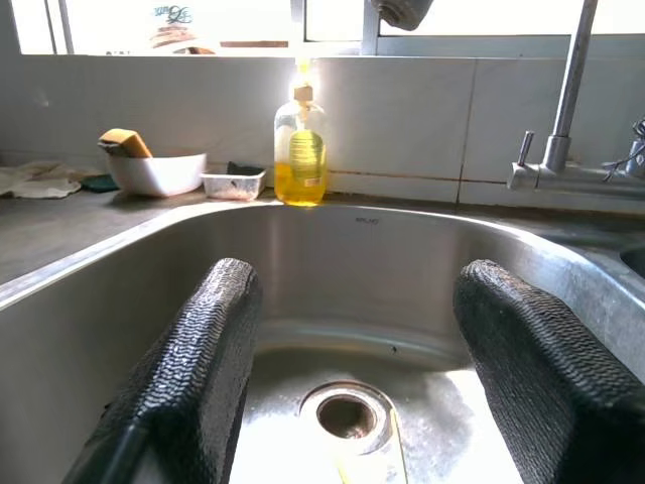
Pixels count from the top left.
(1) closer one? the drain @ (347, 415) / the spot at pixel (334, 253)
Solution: drain @ (347, 415)
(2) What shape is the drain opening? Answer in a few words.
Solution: It is round.
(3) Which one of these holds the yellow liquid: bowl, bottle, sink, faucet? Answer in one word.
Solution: Bottle
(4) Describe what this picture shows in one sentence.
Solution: Two dark, textured gripper fingers reach over a metal kitchen sink, with a soap bottle, a white bowl and a faucet along the back near a window.
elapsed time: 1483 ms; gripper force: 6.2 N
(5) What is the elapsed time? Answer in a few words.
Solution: 1483 ms
